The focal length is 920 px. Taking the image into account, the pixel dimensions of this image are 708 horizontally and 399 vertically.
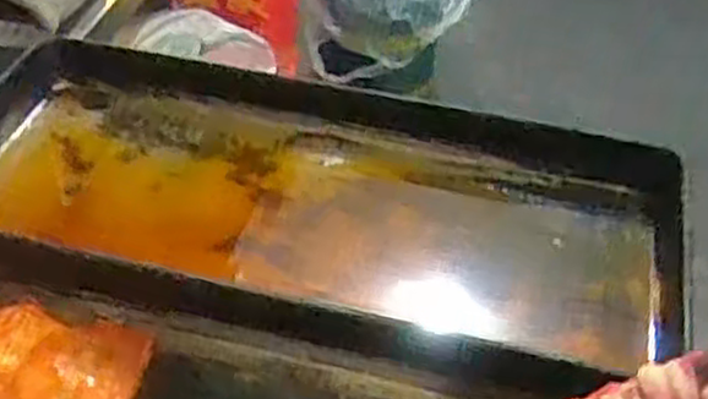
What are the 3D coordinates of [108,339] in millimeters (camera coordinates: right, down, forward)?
(-158, 90, 592)

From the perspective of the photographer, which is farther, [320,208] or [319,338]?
[320,208]

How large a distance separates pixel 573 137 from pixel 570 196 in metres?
0.052

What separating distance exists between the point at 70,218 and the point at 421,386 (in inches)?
13.18

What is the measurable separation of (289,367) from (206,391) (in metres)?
0.053

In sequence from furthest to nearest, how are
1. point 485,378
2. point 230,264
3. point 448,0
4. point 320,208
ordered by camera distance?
point 448,0 → point 320,208 → point 230,264 → point 485,378

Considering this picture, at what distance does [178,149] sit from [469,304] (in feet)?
0.970

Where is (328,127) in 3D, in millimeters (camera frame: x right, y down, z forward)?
(-23, -66, 853)

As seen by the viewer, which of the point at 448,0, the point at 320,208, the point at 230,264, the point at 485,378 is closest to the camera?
the point at 485,378

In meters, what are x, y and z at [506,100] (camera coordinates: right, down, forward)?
(0.365, -0.236, 2.219)

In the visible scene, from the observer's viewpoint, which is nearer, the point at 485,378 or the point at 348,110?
the point at 485,378

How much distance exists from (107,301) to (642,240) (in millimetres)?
437

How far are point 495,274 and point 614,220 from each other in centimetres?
12.8

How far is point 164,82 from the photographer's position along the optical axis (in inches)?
34.22

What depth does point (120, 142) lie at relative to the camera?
83.7 centimetres

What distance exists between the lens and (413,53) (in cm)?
198.1

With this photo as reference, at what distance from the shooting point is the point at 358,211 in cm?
79.3

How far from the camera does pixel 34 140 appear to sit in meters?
0.822

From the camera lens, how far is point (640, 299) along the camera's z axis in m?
0.719

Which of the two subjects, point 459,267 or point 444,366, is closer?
point 444,366

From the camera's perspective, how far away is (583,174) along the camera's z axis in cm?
80.8

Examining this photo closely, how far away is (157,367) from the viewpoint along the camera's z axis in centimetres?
57.8

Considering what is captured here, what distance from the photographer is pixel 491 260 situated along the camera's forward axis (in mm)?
751
